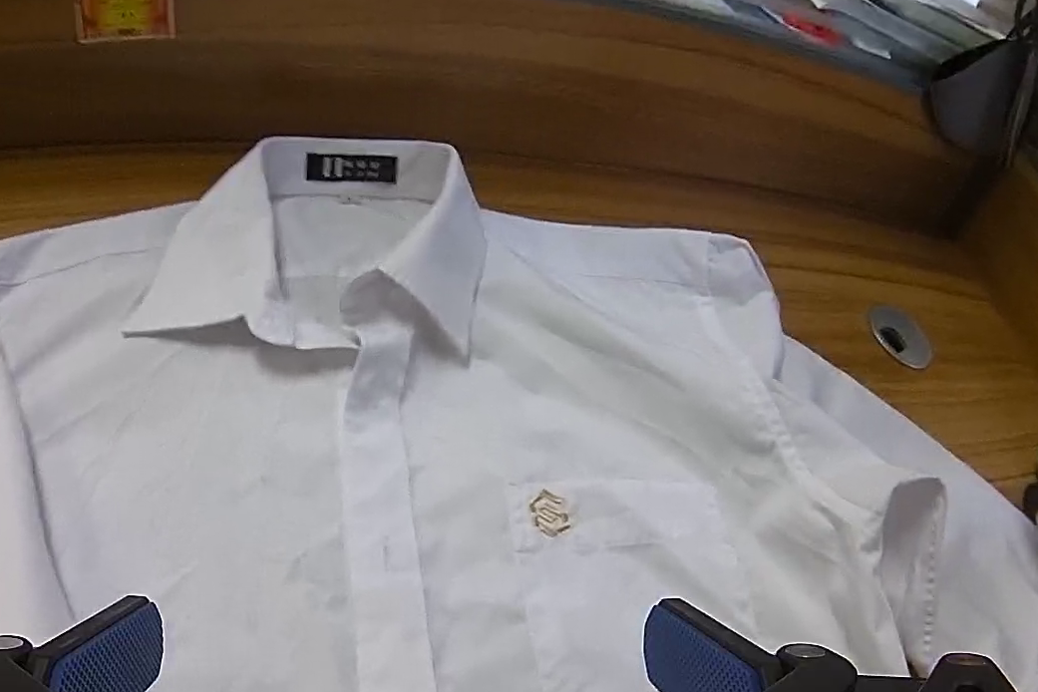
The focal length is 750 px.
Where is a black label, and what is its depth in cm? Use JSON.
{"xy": [324, 167], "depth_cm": 43.9}
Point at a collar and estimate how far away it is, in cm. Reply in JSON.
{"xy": [218, 265], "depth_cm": 37.2}
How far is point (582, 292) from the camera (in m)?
0.411
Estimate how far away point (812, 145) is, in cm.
49.5
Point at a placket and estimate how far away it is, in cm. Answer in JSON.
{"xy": [396, 679], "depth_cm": 28.1}
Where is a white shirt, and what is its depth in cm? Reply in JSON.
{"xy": [291, 409], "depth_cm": 34.7}
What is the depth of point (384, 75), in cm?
44.5
